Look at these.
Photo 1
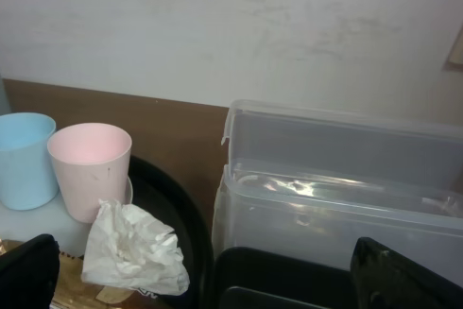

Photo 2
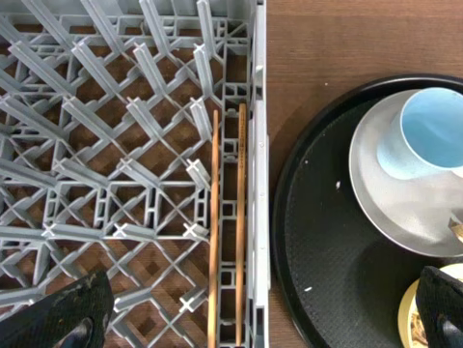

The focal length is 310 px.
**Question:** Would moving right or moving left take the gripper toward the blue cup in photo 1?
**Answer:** left

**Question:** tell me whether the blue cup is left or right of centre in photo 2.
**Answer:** right

